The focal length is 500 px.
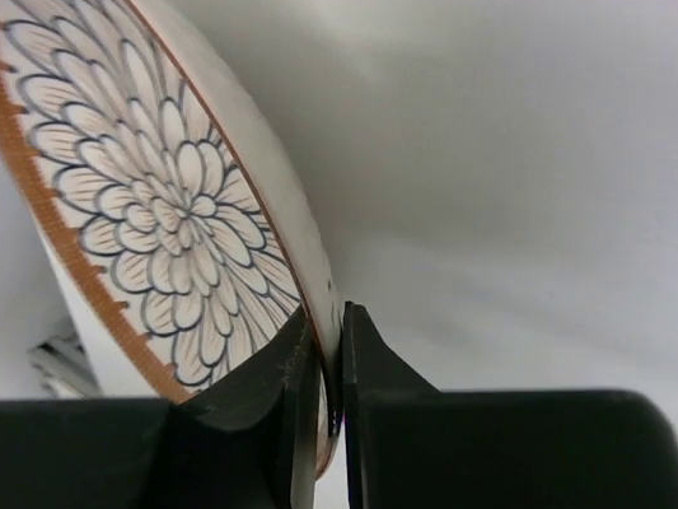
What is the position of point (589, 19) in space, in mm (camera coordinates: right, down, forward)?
(52, -49, 100)

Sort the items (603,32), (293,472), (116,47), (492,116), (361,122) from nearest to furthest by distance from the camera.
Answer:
(293,472) < (603,32) < (492,116) < (361,122) < (116,47)

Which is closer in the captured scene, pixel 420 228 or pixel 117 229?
pixel 420 228

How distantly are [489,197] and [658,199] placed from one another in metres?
0.04

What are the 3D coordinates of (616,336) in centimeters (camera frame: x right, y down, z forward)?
(7.8, 2.3, 13.7)

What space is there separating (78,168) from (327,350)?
0.495 ft

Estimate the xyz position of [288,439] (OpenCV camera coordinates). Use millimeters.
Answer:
(-7, 25, 67)

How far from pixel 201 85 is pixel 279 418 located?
0.07 m

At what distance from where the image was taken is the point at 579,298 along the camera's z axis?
0.442 feet

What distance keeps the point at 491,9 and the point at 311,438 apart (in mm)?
100

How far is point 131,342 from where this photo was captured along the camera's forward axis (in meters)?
0.21

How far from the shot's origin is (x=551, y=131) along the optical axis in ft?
0.38

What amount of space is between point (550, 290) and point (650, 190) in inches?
1.48

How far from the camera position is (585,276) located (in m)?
0.13

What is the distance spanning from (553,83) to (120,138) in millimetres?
154

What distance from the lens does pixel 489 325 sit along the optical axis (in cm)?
15.3

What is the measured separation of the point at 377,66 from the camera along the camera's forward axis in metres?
0.14

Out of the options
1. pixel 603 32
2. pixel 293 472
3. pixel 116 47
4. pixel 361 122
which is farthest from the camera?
pixel 116 47

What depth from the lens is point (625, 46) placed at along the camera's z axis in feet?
0.33

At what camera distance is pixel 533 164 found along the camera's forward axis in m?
0.12

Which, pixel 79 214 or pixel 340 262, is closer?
pixel 340 262

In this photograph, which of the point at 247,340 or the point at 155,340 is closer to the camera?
the point at 247,340

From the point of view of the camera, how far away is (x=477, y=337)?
0.16 metres
